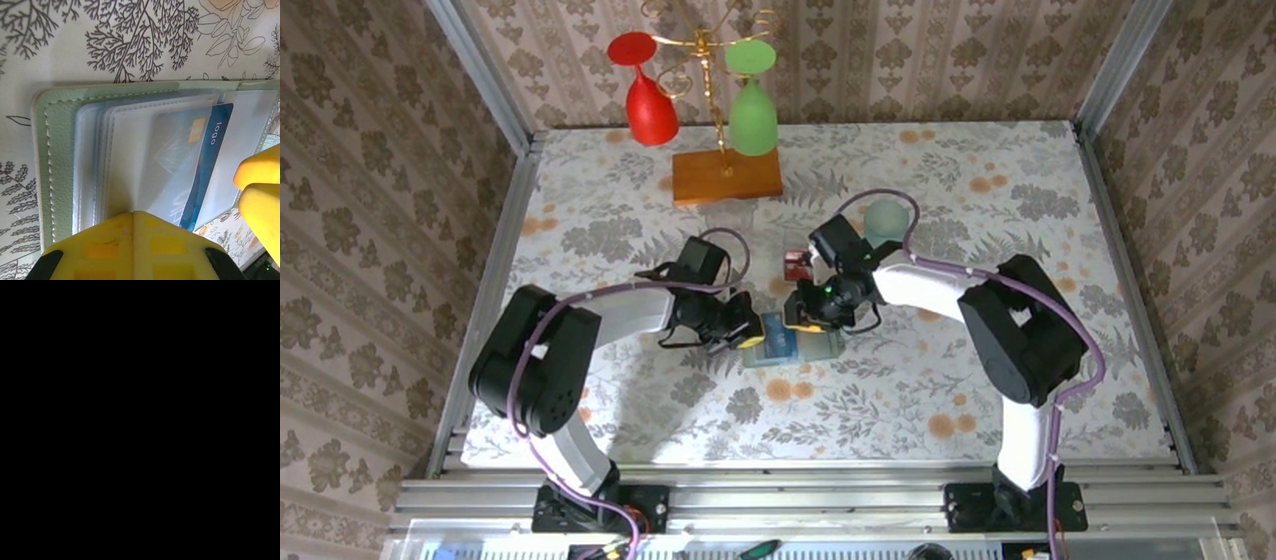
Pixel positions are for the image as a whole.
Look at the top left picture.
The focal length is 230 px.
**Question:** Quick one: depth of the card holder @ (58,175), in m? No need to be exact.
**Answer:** 0.07 meters

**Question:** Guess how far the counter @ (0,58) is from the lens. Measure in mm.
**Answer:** 53 millimeters

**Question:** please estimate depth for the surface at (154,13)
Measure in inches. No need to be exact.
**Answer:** 3 inches

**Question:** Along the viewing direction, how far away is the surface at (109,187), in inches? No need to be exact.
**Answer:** 3 inches

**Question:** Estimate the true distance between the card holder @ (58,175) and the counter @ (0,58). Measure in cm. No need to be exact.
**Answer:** 4 centimeters

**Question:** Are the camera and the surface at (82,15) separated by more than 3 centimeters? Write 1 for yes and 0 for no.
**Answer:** 1

